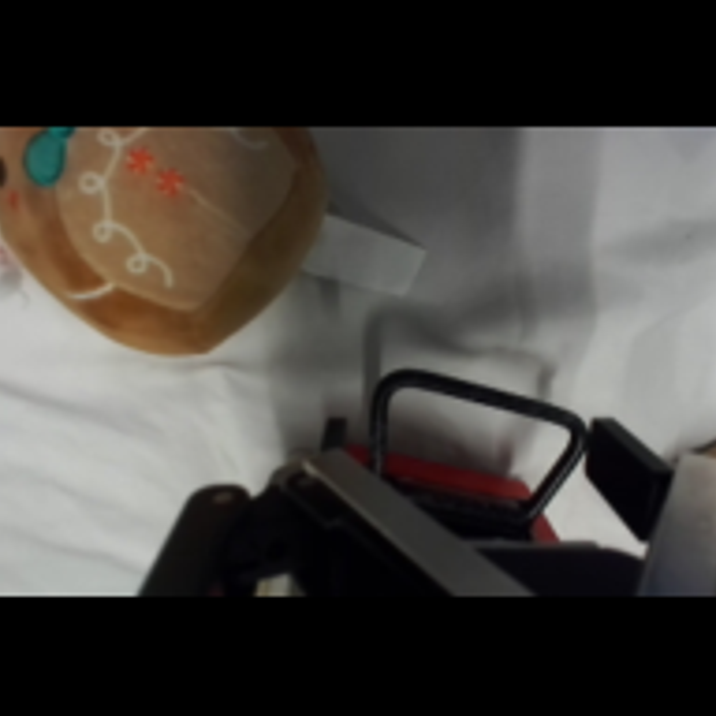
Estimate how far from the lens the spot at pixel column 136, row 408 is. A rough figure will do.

24 cm, roughly.

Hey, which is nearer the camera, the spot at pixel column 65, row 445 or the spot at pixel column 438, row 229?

The closer one is the spot at pixel column 438, row 229.

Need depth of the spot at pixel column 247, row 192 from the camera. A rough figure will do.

I'd say 14 cm.

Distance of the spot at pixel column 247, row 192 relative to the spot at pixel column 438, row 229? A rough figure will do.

Somewhere around 10 cm.

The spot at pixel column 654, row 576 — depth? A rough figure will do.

Approximately 7 cm.

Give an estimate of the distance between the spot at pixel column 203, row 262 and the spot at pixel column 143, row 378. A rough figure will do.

Close to 12 cm.

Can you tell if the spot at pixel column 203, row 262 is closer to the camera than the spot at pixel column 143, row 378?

Yes.

